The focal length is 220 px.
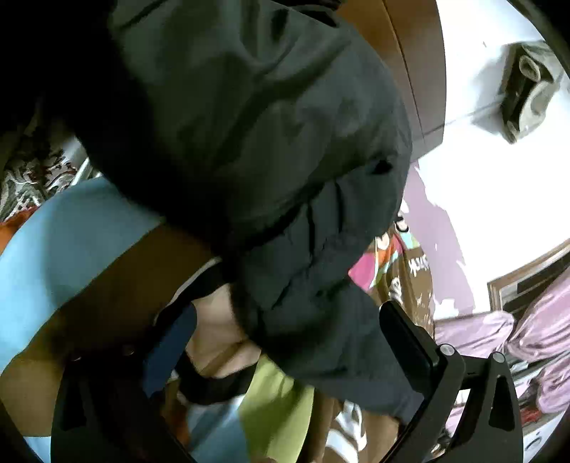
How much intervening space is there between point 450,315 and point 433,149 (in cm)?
100.4

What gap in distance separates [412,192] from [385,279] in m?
0.830

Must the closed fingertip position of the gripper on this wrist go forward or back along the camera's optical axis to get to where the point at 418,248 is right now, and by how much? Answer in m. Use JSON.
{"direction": "forward", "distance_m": 0.781}

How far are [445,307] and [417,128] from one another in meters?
1.016

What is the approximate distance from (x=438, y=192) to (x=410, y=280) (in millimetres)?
648

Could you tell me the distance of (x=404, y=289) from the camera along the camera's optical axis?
26.01 inches

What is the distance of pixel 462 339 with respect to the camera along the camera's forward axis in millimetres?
870

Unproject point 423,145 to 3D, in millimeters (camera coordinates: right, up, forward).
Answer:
(703, 481, 883)

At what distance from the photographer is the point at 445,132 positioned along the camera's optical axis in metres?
0.929

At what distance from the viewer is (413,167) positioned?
3.613ft

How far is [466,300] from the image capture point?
0.935m

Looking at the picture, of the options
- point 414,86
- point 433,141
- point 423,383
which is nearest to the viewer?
point 423,383

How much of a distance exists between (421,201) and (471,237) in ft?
1.232

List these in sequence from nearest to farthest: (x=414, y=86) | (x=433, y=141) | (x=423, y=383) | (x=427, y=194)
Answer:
(x=423, y=383) < (x=414, y=86) < (x=433, y=141) < (x=427, y=194)

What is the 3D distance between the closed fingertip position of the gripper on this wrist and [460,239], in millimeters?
1299

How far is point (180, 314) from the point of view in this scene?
0.275 ft

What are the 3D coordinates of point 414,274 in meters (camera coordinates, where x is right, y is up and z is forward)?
(0.525, -0.141, 0.784)

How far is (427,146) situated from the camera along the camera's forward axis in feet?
2.986

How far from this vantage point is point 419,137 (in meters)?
0.791

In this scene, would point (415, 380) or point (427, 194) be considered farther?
point (427, 194)

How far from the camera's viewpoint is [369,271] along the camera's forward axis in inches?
17.10

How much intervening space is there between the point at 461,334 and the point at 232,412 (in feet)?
4.585

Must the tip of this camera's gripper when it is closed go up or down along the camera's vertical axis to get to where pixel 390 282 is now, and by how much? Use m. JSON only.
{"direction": "down", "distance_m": 0.090}

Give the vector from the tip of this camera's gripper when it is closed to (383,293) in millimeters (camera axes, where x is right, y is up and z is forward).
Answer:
(255, -106, 392)

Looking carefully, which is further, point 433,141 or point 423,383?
point 433,141

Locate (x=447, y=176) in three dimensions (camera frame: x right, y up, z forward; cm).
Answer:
(93.3, 36.5, 97.5)

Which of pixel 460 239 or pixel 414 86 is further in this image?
pixel 460 239
